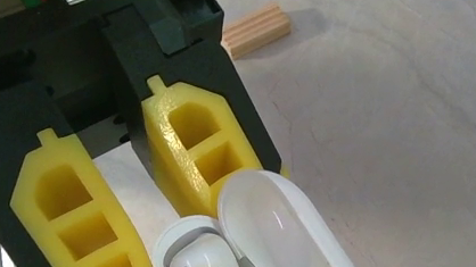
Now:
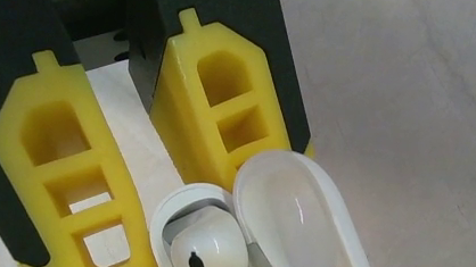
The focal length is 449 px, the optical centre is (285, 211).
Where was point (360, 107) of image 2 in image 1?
[368, 154]
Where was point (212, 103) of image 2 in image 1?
[188, 147]
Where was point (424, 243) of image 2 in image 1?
out of view
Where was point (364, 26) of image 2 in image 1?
[358, 83]
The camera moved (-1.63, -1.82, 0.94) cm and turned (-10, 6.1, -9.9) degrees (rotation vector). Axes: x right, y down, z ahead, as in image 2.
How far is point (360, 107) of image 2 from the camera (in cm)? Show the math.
In image 1: (368, 154)
Lens distortion: small
Corrected for the turn = (368, 154) rotated by (10, -6.1, 9.9) degrees = (337, 85)
Parallax in x = 337 - 360 = -23 px
Pixels from centre = 337 - 285 = 52 px
Depth = (focal length * move right - pixels from centre * move ahead) / parallax = (449 * (-1.63) - 52 * 0.94) / (-23) = (-731.87 - 48.88) / (-23) = -780.75 / (-23) = 33.9 cm
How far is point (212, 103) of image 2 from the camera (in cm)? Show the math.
In image 1: (188, 147)
Lens distortion: small
Corrected for the turn = (188, 147) rotated by (10, -6.1, 9.9) degrees = (152, 40)
Parallax in y = 40 - 103 = -63 px
Pixels from centre = 40 - 211 = -171 px
Depth = (focal length * move down - pixels from centre * move ahead) / parallax = (449 * (-1.82) - (-171) * 0.94) / (-63) = (-817.18 - (-160.74)) / (-63) = -656.44 / (-63) = 10.4 cm
